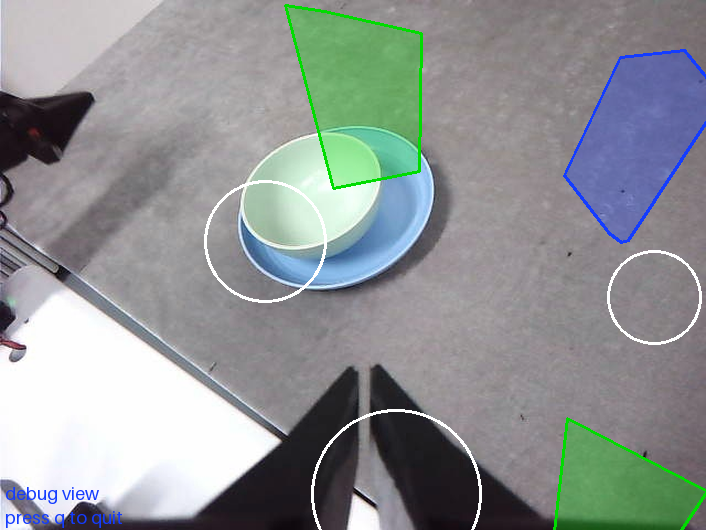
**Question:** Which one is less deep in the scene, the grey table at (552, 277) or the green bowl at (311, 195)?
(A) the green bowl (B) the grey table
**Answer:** (B) the grey table

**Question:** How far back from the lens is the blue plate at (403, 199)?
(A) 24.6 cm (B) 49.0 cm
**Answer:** (B) 49.0 cm

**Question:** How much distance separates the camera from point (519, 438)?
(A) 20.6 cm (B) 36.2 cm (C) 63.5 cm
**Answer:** (B) 36.2 cm

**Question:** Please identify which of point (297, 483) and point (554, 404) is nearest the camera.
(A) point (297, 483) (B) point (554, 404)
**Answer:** (A) point (297, 483)

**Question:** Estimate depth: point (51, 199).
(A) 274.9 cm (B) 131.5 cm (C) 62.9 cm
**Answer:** (C) 62.9 cm

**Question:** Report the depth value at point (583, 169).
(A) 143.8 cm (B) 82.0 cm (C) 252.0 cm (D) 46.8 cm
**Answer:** (D) 46.8 cm

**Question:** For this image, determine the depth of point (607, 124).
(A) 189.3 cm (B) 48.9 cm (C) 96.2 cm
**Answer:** (B) 48.9 cm

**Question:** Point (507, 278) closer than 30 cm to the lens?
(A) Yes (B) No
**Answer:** (B) No

